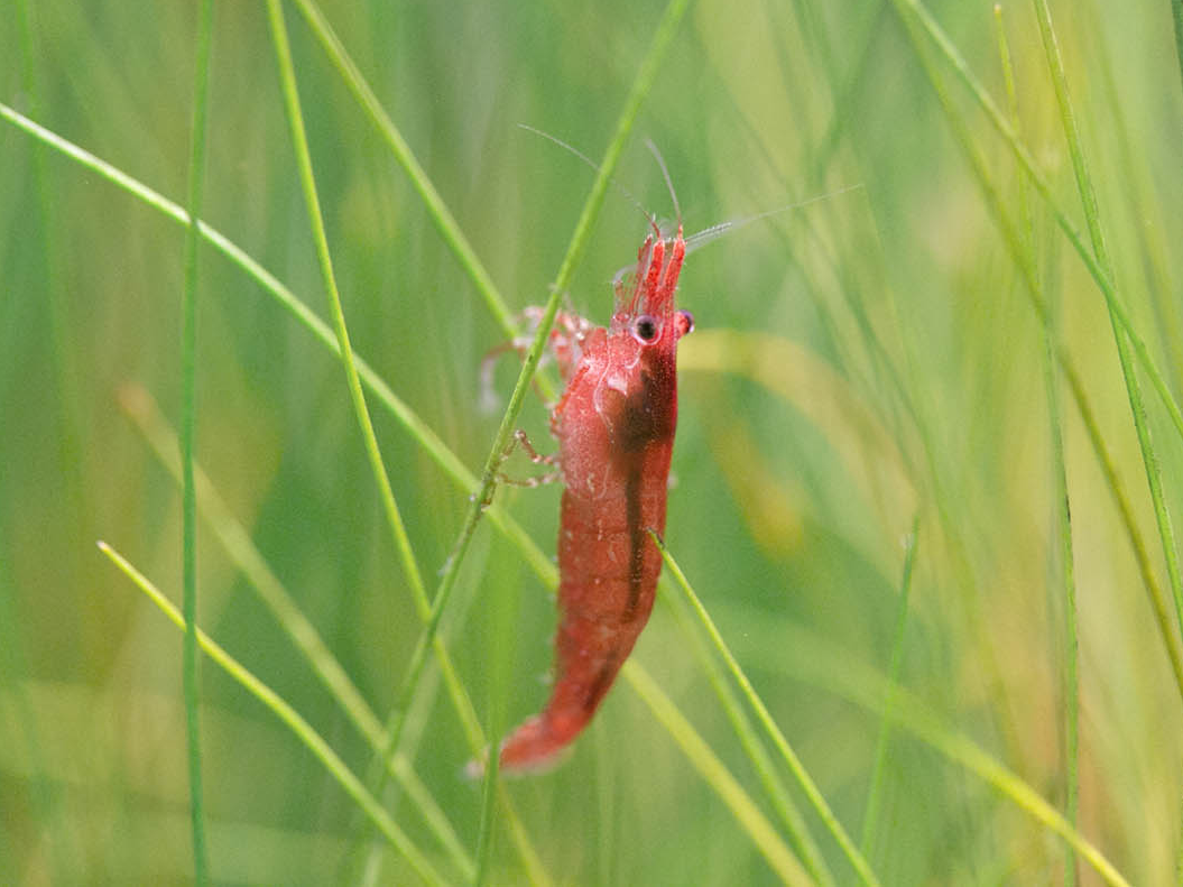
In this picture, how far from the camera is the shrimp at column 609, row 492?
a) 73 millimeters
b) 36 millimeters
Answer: a
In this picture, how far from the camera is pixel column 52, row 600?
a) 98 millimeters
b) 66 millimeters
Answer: a
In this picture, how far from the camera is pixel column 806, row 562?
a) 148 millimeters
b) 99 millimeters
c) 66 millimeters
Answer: b
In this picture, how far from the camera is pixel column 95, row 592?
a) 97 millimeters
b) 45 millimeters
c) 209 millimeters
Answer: a
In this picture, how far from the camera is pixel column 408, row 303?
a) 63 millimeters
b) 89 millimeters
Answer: b
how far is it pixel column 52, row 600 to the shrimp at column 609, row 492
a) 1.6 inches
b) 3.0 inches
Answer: a
